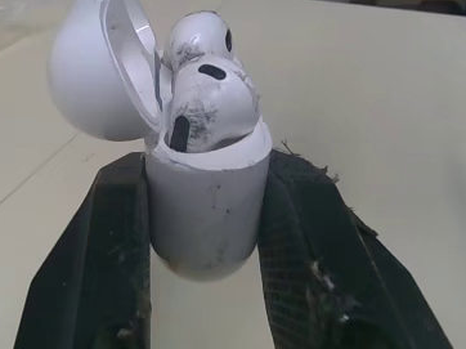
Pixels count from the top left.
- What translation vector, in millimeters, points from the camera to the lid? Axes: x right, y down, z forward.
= (-8, -9, 74)
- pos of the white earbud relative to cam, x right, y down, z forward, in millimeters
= (8, -3, 73)
